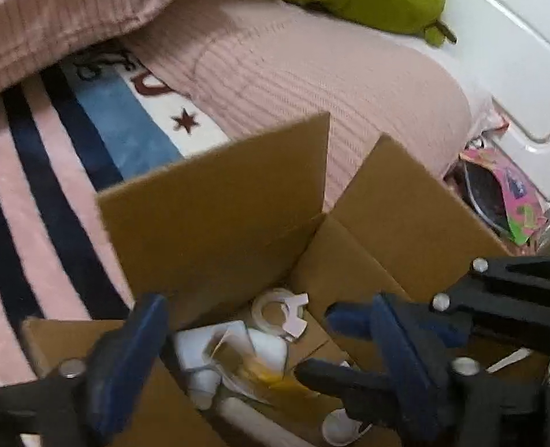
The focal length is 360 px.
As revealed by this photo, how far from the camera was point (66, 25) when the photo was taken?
29.8 centimetres

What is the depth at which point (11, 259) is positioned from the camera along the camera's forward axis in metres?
0.246

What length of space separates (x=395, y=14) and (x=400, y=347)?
530mm

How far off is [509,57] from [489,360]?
545 millimetres

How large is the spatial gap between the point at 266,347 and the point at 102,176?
0.228 m

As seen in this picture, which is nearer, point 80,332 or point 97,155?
point 80,332

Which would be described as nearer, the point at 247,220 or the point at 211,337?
the point at 247,220

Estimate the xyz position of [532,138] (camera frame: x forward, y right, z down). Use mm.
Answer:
(496, 461, -143)

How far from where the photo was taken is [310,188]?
210 millimetres

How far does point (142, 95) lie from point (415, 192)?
357 mm

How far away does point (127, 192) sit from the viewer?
12.8 centimetres

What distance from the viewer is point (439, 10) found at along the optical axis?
456mm

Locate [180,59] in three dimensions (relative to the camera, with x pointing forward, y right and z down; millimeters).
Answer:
(404, -120, -206)

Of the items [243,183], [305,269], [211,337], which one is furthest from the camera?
[305,269]

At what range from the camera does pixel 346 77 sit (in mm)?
379

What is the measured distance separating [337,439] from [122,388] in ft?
0.725

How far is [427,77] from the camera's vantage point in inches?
16.20

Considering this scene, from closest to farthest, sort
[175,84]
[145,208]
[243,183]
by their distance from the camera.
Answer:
[145,208] → [243,183] → [175,84]

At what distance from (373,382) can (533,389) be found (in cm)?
5.8

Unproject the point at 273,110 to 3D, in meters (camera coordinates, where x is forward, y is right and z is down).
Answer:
(0.363, -0.001, -0.120)

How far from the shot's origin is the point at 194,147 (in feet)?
1.246

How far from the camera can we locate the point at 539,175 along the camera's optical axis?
0.511 m

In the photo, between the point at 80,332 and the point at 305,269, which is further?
the point at 305,269
